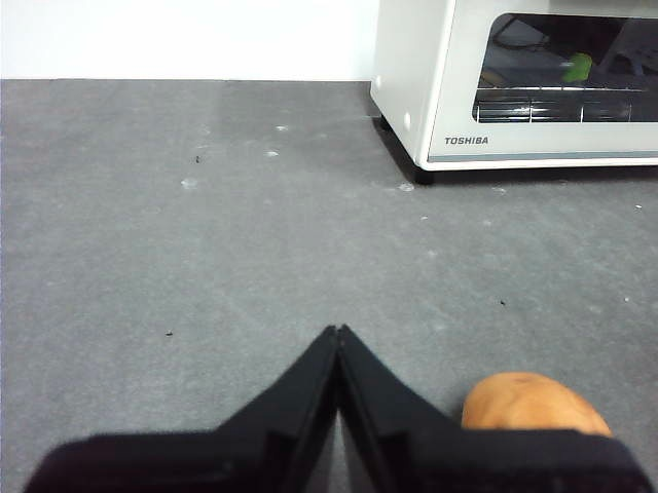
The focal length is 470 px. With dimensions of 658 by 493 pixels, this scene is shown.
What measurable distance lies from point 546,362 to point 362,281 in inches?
5.05

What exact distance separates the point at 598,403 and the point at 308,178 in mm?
309

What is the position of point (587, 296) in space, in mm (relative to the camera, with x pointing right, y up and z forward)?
(180, -35, 338)

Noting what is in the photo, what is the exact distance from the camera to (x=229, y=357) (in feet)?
0.898

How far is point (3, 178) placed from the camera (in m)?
0.429

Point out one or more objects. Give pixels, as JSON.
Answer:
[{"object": "oven", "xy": [514, 83]}]

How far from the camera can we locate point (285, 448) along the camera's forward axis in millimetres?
67

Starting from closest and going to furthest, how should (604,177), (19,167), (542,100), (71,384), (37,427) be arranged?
1. (37,427)
2. (71,384)
3. (542,100)
4. (19,167)
5. (604,177)

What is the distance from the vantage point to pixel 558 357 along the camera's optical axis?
0.288 meters

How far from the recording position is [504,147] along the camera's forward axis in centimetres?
43.5

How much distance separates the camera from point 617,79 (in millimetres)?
418

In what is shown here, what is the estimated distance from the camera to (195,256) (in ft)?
1.151

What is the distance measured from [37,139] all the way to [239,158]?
21.8cm

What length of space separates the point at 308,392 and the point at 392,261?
0.895 ft

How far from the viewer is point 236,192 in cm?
43.2

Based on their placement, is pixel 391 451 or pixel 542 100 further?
pixel 542 100

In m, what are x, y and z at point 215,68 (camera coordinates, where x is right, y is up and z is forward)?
(-0.182, 0.268, 0.702)
